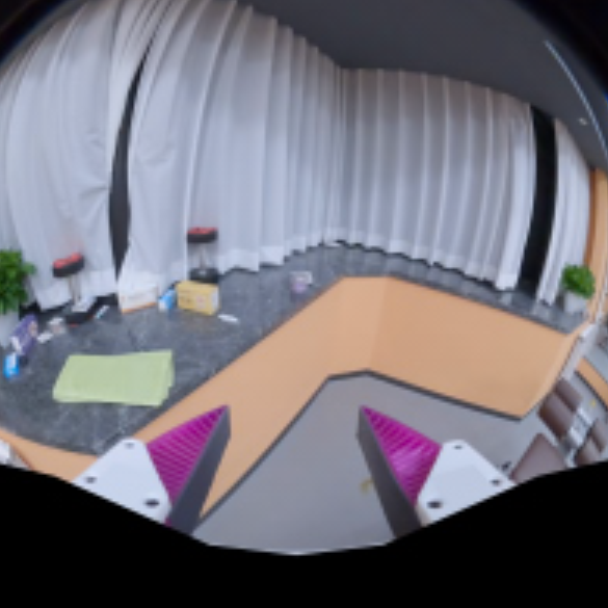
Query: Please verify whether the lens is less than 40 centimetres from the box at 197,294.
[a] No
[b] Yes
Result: a
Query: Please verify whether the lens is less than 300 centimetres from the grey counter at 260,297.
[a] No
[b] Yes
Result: b
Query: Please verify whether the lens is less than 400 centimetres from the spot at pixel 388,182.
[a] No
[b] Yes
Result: b
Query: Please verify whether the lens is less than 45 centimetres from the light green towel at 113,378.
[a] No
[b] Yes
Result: a
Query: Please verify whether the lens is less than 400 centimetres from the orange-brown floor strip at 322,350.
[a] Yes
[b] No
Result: a
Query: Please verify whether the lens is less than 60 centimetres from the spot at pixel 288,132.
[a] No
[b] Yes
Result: a
